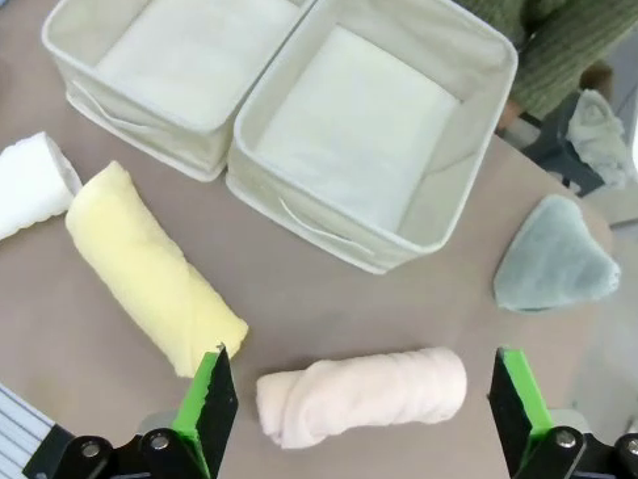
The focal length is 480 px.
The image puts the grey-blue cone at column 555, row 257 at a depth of 50.0 centimeters.
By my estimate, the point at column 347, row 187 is 56.0 centimeters from the camera.
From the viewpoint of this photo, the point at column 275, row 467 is 49.8 centimeters away.
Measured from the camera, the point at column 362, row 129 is 57.7 centimeters away.
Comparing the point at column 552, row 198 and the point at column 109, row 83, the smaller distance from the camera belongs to the point at column 109, row 83.
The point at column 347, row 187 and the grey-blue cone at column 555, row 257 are 25.9 centimeters apart.
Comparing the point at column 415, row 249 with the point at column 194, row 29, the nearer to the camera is the point at column 415, row 249.
